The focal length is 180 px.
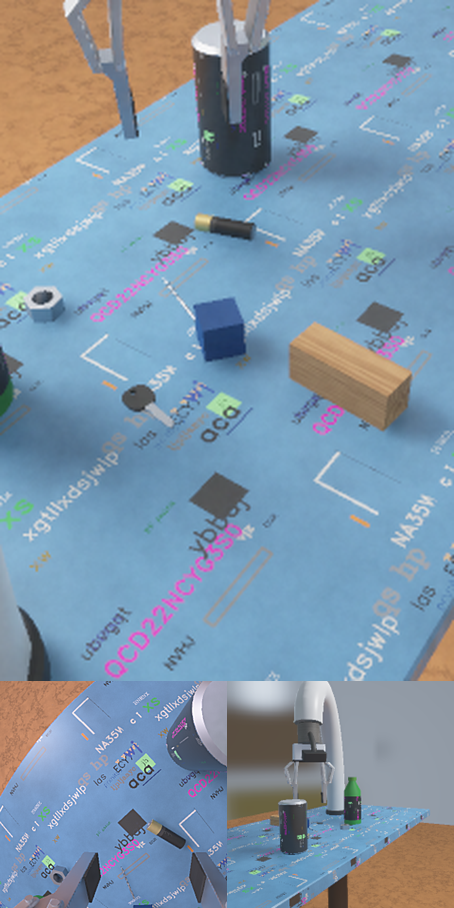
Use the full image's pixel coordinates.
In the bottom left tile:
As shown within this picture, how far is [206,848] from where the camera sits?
209mm

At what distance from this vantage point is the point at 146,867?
0.737ft

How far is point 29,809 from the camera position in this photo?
0.241 meters

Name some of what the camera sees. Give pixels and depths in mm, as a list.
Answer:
- battery (166,834): 201 mm
- nut (56,876): 243 mm

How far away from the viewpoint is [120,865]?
230 mm

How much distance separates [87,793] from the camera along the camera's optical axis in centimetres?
22.4

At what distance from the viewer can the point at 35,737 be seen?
1173 mm

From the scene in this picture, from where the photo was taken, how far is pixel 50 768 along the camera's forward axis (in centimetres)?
22.8

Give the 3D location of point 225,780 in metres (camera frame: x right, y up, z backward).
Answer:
(0.138, 0.022, -0.195)

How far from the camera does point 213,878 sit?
0.080 meters

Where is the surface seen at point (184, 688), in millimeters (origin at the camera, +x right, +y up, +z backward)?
(81, 137, -189)
